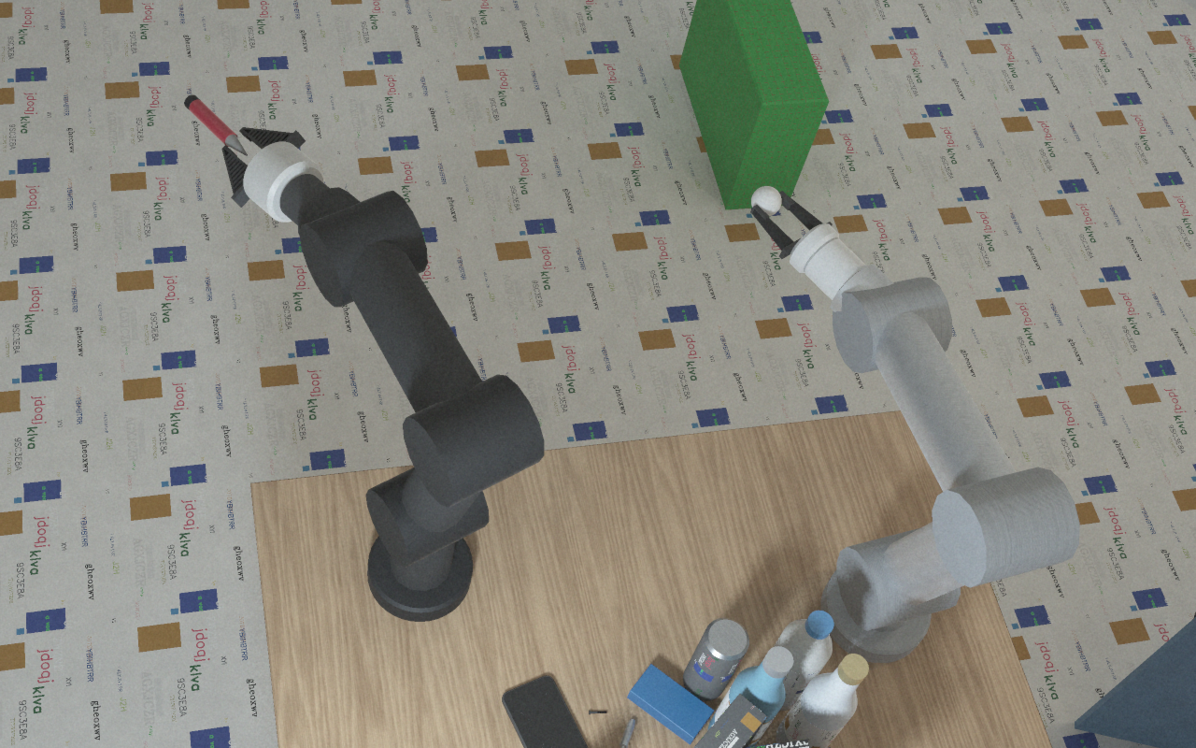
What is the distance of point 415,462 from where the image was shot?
152.0 cm

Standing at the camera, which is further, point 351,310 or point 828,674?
point 351,310

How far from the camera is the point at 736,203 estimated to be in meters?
3.47

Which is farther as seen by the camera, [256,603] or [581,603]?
[256,603]

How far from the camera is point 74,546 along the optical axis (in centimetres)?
280.7

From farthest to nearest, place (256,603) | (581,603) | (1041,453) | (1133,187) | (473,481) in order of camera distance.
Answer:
1. (1133,187)
2. (1041,453)
3. (256,603)
4. (581,603)
5. (473,481)

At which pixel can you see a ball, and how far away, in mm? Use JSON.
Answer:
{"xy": [767, 199], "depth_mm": 1981}

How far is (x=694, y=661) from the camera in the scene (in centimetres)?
179.6

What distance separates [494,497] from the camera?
1956 millimetres

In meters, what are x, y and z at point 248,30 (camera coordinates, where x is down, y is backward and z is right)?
(-0.804, -3.568, -0.820)

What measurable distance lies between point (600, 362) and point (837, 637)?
138.3 centimetres

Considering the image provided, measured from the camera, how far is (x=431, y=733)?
1774 millimetres

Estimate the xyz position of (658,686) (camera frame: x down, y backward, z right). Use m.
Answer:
(0.374, -1.823, 0.072)

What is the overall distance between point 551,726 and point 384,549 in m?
0.29

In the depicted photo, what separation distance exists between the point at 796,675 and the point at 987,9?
2707mm

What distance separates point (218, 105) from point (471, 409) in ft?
7.18

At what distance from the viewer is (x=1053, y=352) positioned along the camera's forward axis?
3405mm

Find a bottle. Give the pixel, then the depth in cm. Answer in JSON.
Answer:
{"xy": [824, 705], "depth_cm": 169.7}

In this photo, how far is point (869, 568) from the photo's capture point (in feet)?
5.91
